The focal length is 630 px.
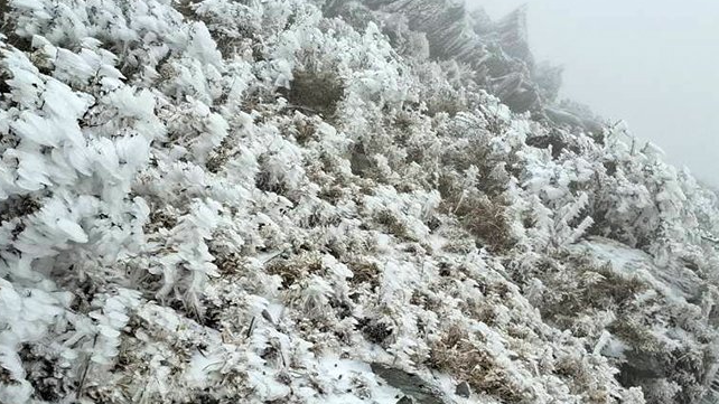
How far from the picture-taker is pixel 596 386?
4858 mm

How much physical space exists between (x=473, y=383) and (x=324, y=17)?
1059 centimetres

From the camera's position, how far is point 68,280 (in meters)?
3.14

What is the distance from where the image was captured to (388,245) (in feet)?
17.2

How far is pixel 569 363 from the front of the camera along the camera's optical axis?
504 centimetres

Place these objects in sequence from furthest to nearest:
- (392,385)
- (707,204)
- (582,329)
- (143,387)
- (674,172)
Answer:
(707,204)
(674,172)
(582,329)
(392,385)
(143,387)

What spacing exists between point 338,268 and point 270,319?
799 mm

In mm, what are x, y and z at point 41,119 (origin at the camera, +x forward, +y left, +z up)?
(2942, 1478, 378)

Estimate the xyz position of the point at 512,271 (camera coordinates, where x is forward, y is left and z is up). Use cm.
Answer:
(630, -155, -71)

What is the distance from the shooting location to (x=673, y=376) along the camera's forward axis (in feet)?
19.7

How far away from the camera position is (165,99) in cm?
536

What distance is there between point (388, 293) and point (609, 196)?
527 cm

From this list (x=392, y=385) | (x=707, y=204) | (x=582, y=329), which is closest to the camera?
(x=392, y=385)

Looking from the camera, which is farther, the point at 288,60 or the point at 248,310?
the point at 288,60

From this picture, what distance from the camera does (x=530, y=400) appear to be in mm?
4017

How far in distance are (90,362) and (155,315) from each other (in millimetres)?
421

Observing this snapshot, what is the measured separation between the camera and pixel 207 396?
3.04 metres

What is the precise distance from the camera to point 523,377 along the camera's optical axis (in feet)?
13.8

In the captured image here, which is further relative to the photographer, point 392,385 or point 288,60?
point 288,60

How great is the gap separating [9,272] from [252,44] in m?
5.50

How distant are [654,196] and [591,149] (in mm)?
1542

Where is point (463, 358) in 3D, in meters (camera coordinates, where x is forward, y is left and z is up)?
(4.13, -0.70, -1.06)

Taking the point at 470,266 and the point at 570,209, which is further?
the point at 570,209
